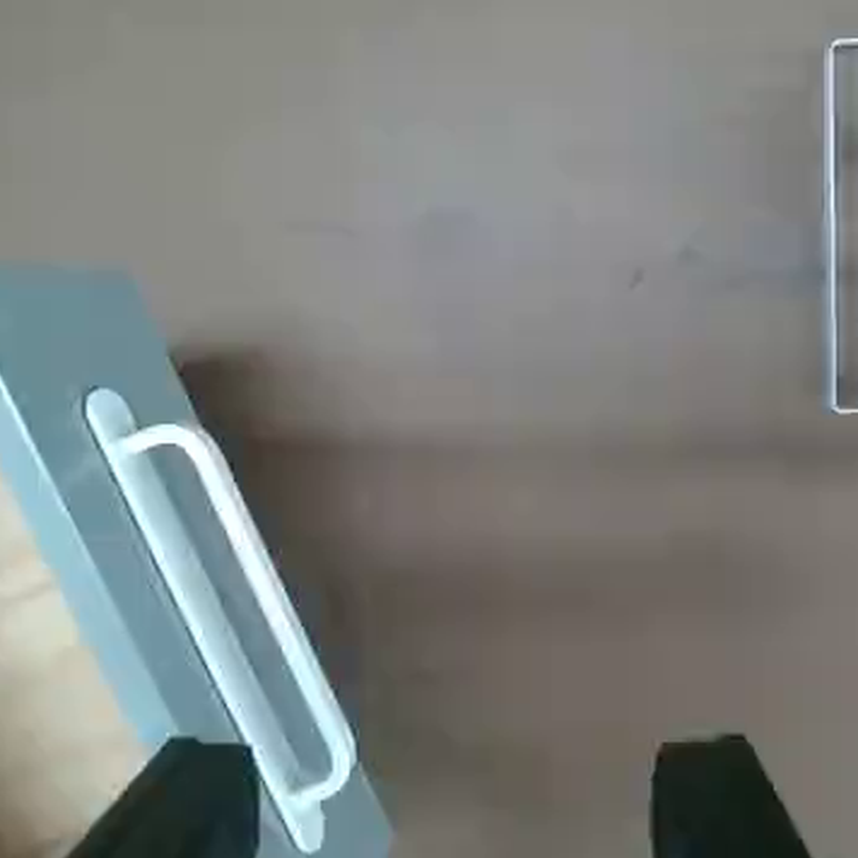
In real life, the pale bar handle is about 16.7 cm long.
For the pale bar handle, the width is 4.1 cm.
